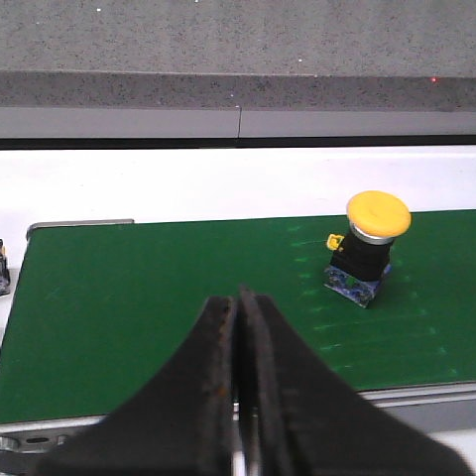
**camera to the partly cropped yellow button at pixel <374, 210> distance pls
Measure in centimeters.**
29.8 centimeters

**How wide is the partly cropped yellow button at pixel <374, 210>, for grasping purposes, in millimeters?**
38 millimeters

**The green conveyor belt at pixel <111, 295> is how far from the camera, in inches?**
13.0 inches

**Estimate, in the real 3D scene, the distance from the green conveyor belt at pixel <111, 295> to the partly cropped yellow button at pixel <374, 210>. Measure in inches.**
7.1 inches

